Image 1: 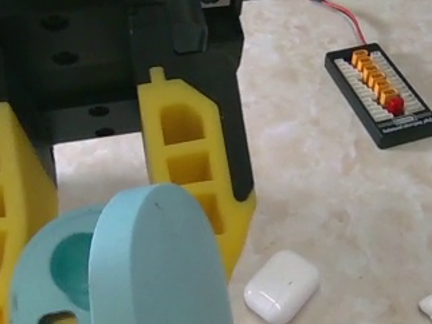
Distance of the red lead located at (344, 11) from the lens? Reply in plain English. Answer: Along the camera's viewing axis, the red lead located at (344, 11) is 680 millimetres out.
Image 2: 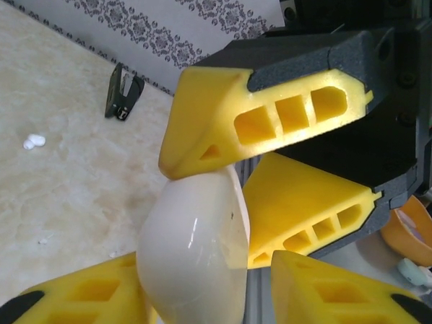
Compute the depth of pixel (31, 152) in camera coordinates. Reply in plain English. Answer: Judging by eye, pixel (31, 152) is 365 millimetres from the camera.
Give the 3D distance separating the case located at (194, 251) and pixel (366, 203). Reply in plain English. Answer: From the case located at (194, 251) to pixel (366, 203) it is 79 millimetres.
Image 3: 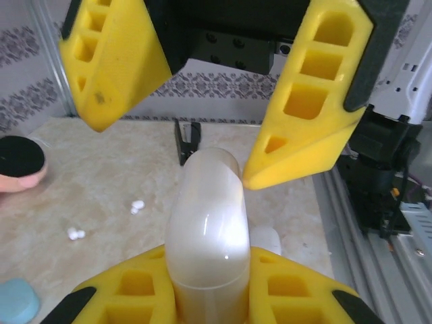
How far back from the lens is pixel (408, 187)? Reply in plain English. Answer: Pixel (408, 187) sits 469 millimetres from the camera.
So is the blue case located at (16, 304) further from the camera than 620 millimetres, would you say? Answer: nope
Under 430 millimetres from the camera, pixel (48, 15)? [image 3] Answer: nope
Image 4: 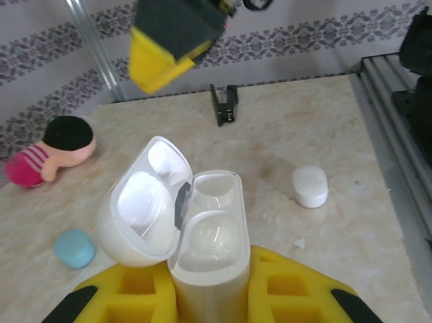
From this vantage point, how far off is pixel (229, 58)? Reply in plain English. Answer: Pixel (229, 58) lies at roughly 731 millimetres from the camera.
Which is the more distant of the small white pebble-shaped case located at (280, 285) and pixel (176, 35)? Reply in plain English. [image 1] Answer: As for the small white pebble-shaped case located at (280, 285) and pixel (176, 35), the farther away is the small white pebble-shaped case located at (280, 285).
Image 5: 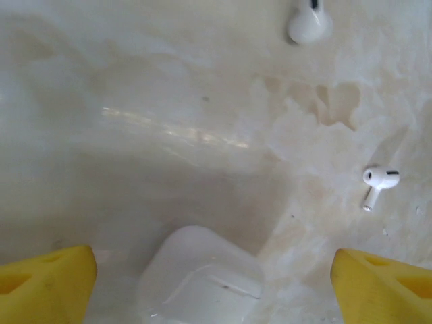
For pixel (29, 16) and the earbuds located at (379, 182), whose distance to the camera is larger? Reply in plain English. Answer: Comparing pixel (29, 16) with the earbuds located at (379, 182), the object at greater depth is the earbuds located at (379, 182).
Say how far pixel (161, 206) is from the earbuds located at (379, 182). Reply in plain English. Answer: The real-world distance between pixel (161, 206) and the earbuds located at (379, 182) is approximately 148 millimetres.
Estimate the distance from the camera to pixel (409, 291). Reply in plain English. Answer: The range from the camera to pixel (409, 291) is 64 millimetres.
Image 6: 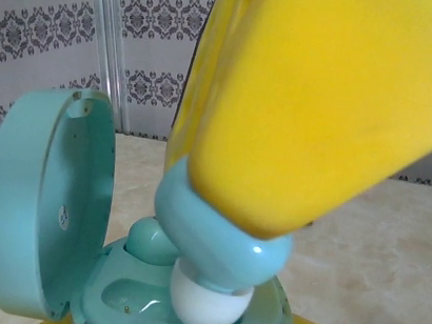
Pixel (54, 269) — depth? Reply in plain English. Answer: The range from the camera to pixel (54, 269) is 72 millimetres.
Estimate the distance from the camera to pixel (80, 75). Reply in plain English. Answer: Pixel (80, 75) lies at roughly 781 millimetres from the camera.
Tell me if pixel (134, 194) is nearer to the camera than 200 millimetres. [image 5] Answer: yep
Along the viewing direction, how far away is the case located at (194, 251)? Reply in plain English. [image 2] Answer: From the lens, the case located at (194, 251) is about 65 millimetres away.
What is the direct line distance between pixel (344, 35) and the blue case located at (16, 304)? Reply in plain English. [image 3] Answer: A string stretched from pixel (344, 35) to the blue case located at (16, 304) would measure 400 millimetres.
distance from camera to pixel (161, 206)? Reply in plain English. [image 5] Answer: Looking through the camera, pixel (161, 206) is about 114 millimetres away.
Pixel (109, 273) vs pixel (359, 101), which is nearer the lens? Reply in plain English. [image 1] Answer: Between pixel (109, 273) and pixel (359, 101), the one more in the foreground is pixel (109, 273).
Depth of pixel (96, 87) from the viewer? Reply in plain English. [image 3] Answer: The distance from the camera to pixel (96, 87) comes out to 105 millimetres.
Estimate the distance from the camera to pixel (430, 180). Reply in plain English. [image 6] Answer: The depth of pixel (430, 180) is 714 millimetres.
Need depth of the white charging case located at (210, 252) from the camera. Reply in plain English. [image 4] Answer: The camera is separated from the white charging case located at (210, 252) by 71 millimetres.
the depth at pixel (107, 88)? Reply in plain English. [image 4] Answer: Pixel (107, 88) appears at a camera distance of 865 millimetres.
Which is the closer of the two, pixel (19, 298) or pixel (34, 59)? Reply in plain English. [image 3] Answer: Of pixel (34, 59) and pixel (19, 298), the one nearer the lens is pixel (19, 298).
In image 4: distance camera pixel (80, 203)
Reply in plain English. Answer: The scene depth at pixel (80, 203) is 449 millimetres.
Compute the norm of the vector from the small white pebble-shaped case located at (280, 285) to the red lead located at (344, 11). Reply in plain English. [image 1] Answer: The segment joining the small white pebble-shaped case located at (280, 285) and the red lead located at (344, 11) has a length of 420 millimetres.
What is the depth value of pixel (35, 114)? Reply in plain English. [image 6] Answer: The range from the camera to pixel (35, 114) is 60 millimetres.
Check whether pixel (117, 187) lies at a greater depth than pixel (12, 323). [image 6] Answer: yep
